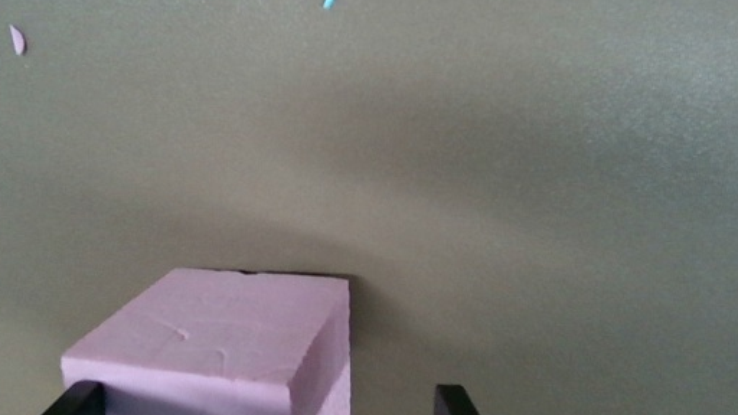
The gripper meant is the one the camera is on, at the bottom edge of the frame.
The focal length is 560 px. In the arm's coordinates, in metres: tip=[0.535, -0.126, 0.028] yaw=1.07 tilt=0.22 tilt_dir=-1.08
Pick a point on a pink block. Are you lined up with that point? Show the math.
Pink block: at (219, 352)
Where the gripper would land: (270, 412)
Offset right in the image ≈ -0.010 m
Offset up in the image ≈ 0.028 m
Image right, in the arm's axes = (cos(yaw), sin(yaw)) = (cos(1.07), sin(1.07)) = (0.480, 0.877)
Image up, in the arm's axes = (-sin(yaw), cos(yaw)) = (-0.877, 0.480)
Move = offset right × image right + offset up × image up = -0.010 × (0.480, 0.877) + 0.028 × (-0.877, 0.480) = (-0.029, 0.005) m
Target = tip + move = (0.535, -0.126) + (-0.029, 0.005) = (0.506, -0.121) m
Length of the move = √((-0.029)² + 0.005²) = 0.029 m
Lined up (within 0.02 m)? 0.029 ≥ 0.02, so no
